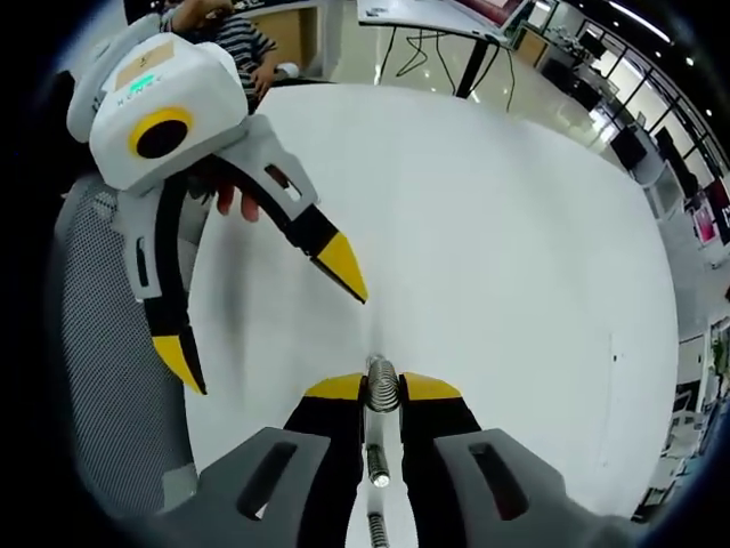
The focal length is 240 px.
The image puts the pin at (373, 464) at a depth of 15 cm.
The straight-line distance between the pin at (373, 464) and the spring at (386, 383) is 10 cm.
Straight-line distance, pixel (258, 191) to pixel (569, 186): 47 cm.
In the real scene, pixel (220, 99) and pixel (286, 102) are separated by 34 cm, point to point.
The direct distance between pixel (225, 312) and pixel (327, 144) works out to 24 cm.
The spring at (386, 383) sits 12 cm from the camera.
